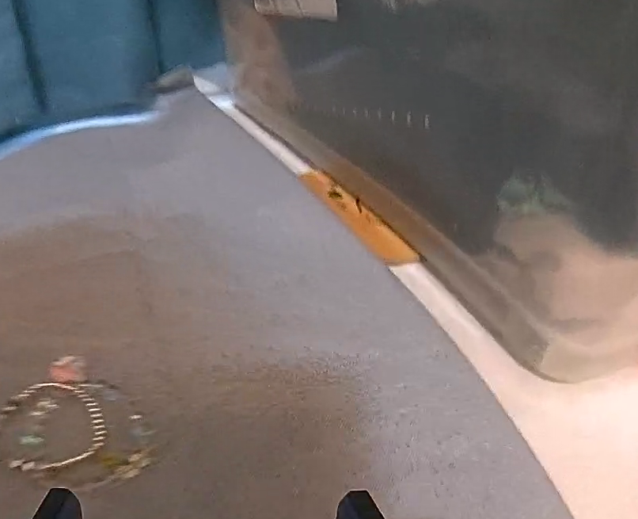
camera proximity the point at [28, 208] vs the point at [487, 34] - the point at [487, 34]
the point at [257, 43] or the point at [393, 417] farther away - the point at [257, 43]
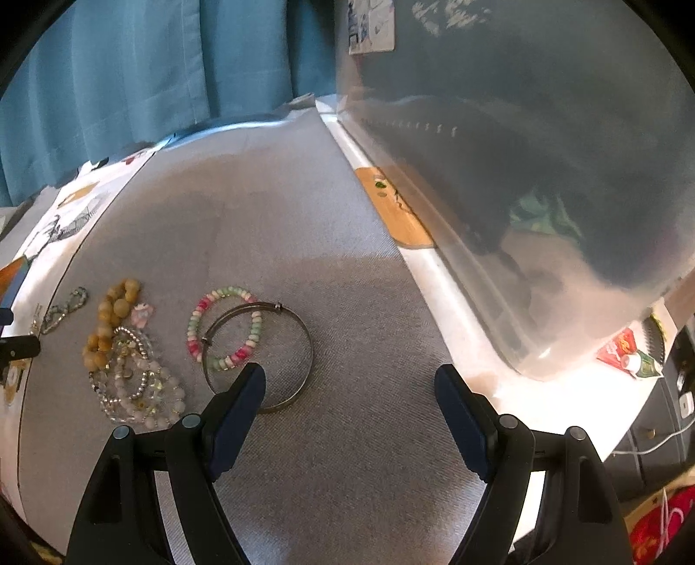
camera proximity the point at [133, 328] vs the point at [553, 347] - the point at [553, 347]
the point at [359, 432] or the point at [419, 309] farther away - the point at [419, 309]
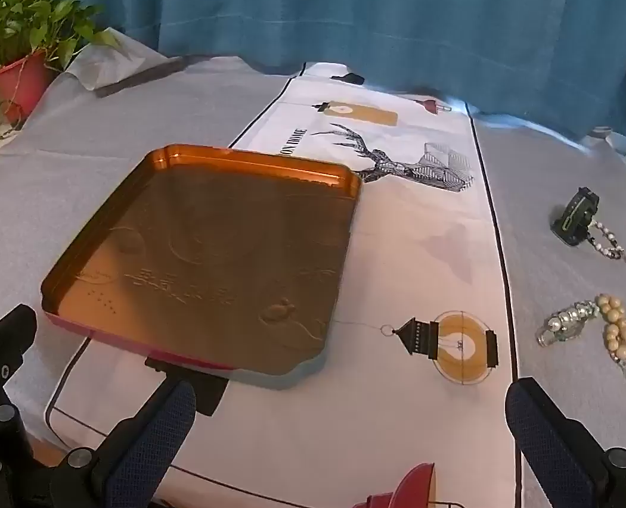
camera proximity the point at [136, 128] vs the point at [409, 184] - the point at [409, 184]
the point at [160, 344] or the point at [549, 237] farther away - the point at [549, 237]
